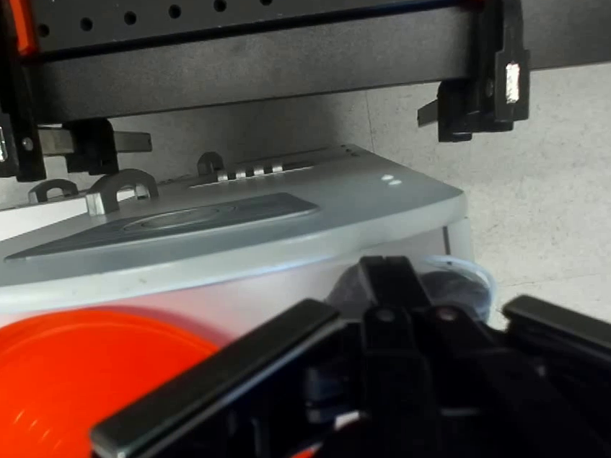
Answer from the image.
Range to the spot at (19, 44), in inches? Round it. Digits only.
12
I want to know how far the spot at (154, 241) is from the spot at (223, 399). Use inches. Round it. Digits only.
5
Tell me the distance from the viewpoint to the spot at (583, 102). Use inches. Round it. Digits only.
38
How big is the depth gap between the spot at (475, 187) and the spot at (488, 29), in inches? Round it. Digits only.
28
